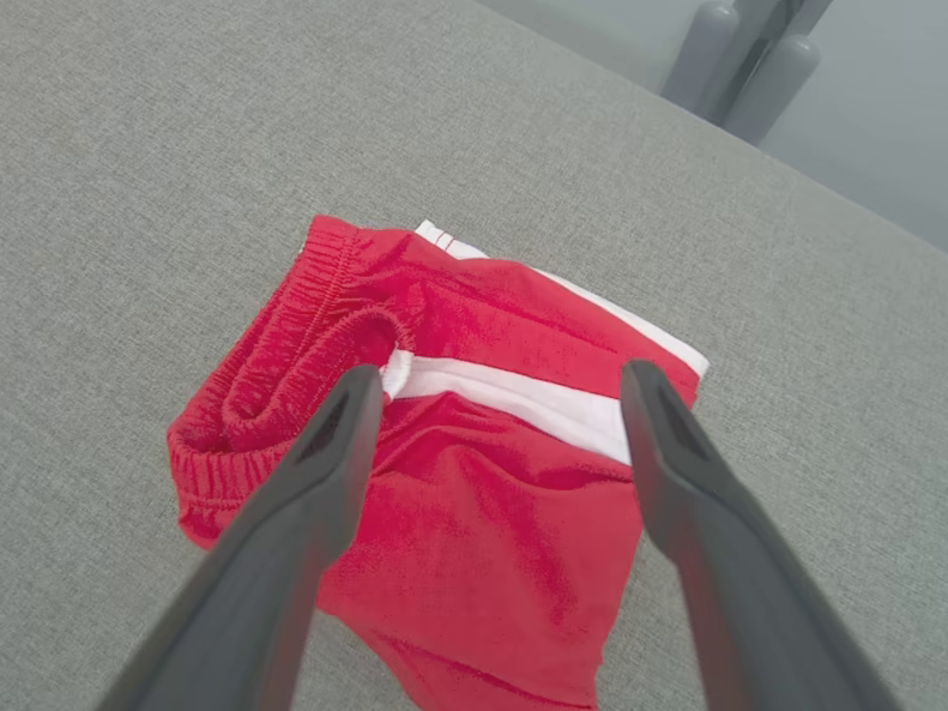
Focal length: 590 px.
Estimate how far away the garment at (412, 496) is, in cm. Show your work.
Actual size: about 13.1 cm
Opposite edges: (355, 631), (513, 263)
Size in pixels = sqrt((513 - 355)^2 + (631 - 263)^2) = 400 px
Depth = focal length * actual size / size in pixels = 590 * 13.1 / 400 = 19.3 cm
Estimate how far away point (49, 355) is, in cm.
23.4
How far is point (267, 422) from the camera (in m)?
0.186
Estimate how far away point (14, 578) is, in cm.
21.0
